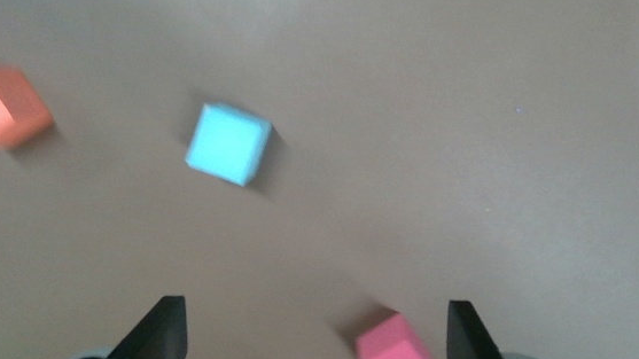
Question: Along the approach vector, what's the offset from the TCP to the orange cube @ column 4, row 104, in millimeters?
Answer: 276

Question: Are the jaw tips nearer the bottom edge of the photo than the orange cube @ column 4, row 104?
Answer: yes

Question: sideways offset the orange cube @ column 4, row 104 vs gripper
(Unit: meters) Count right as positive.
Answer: -0.325

